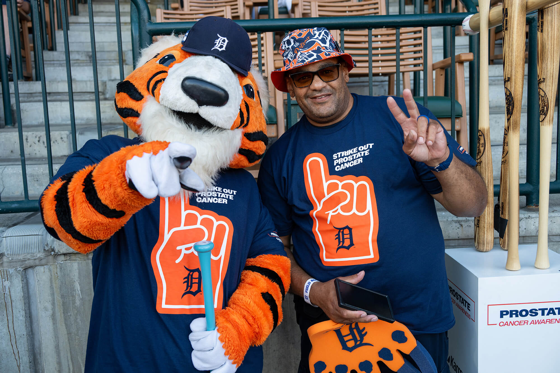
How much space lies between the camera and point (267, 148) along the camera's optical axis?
2.86 meters

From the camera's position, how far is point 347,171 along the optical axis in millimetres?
1632

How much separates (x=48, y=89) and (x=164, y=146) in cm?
376

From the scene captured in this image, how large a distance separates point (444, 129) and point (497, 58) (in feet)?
14.5

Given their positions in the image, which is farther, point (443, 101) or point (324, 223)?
point (443, 101)

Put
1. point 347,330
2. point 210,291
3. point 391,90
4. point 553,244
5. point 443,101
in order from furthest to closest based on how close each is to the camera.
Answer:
point 391,90, point 443,101, point 553,244, point 347,330, point 210,291

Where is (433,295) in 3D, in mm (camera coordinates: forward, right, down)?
(1645, 641, 456)

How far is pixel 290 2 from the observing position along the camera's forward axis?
4.63 metres

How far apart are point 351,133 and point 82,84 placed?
3.39m

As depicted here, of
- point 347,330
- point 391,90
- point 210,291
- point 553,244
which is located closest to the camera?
point 210,291

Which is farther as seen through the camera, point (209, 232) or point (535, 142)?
point (535, 142)

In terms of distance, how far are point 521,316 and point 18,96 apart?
2584mm

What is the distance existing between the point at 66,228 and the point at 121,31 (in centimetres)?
534

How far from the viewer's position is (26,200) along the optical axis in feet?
6.87

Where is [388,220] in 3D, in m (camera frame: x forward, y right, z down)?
(1.59, 0.44, 0.14)

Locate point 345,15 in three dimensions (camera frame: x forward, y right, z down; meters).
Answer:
(4.52, 0.75, -1.97)

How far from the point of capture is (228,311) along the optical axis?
1.31 m

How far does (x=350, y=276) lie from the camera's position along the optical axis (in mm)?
1604

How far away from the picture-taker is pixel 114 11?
6.04 meters

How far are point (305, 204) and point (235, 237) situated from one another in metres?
0.42

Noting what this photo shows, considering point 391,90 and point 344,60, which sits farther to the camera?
point 391,90

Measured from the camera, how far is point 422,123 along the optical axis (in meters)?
1.37

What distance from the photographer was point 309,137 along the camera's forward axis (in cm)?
174
